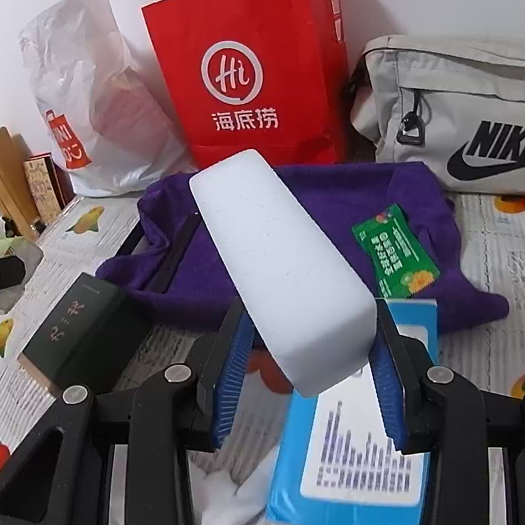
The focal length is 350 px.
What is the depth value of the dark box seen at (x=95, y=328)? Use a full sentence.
The range from the camera to the dark box seen at (x=95, y=328) is 24.9 cm.
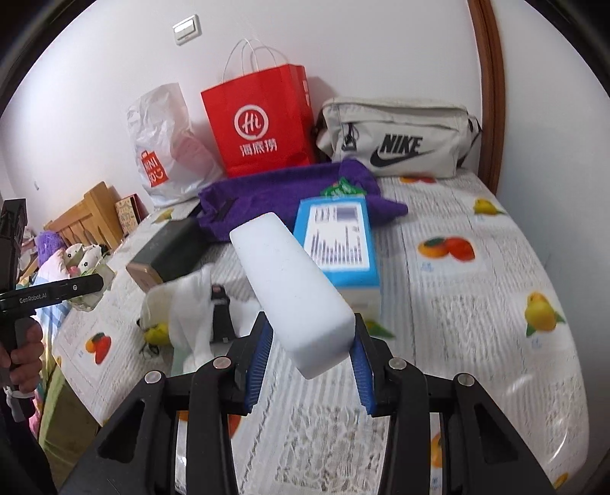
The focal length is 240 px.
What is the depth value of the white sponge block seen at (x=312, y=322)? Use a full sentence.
The range from the camera to the white sponge block seen at (x=312, y=322) is 9.6 cm.
